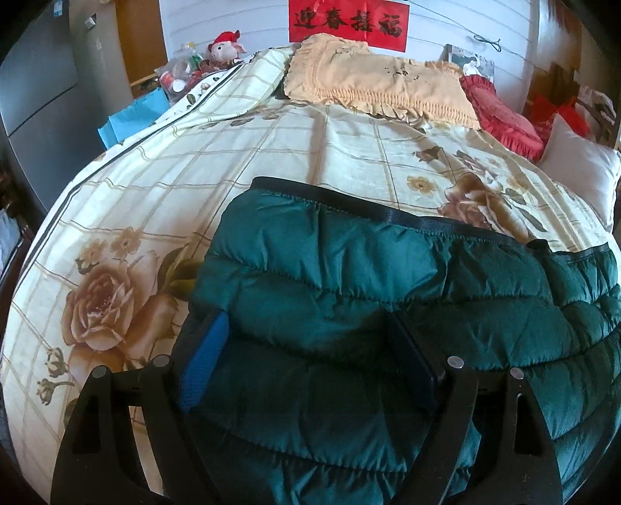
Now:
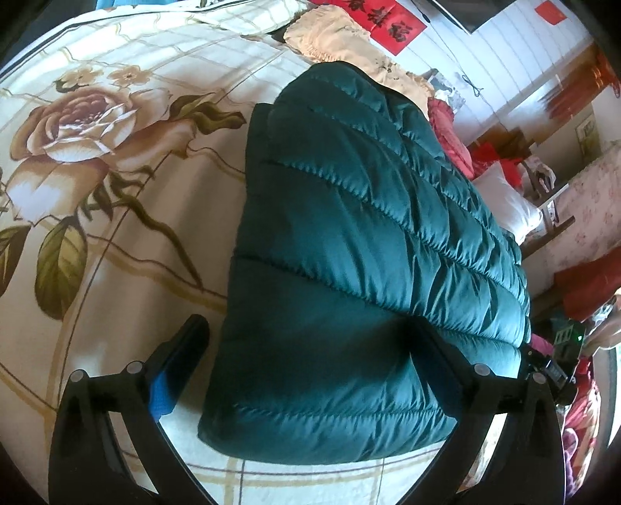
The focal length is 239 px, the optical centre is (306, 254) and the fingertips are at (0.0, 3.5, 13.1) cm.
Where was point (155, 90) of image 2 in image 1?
[145, 256]
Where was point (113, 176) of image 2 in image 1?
[128, 363]
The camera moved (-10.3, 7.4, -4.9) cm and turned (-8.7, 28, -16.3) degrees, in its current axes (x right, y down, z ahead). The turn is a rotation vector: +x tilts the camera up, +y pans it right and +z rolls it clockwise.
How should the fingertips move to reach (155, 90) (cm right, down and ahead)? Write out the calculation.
Same point in image 1: (145, 256)
Lens distortion: large, but it mostly cancels out here
Without the rotation = (145, 256) rotated by (8.7, -28, 16.3) degrees = (-135, 97)
Shift in x = -135 - 155 = -290 px
Pixels from centre = -135 - 306 = -441 px
Depth = (focal length * move right - pixels from centre * move ahead) / shift = (239 * (-10.3) - (-441) * (-4.9)) / (-290) = (-2461.7 - 2160.9) / (-290) = -4622.6 / (-290) = 15.9 cm
Right of the camera ≈ -15.0 cm
Down from the camera ≈ -16.2 cm
From the fingertips = (right, down, depth) - fingertips = (-15.0, -16.2, 15.9) - (0.0, 3.5, 13.1) = (-15.0, -19.7, 2.8) cm
Between the fingers? no
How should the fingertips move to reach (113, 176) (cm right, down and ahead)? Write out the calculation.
Same point in image 1: (128, 363)
Lens distortion: too large to triangulate
Estimated depth ≈ 11.1 cm
Right of the camera ≈ -12.5 cm
Down from the camera ≈ -5.1 cm
From the fingertips = (right, down, depth) - fingertips = (-12.5, -5.1, 11.1) - (0.0, 3.5, 13.1) = (-12.5, -8.6, -2.0) cm
Between the fingers? no
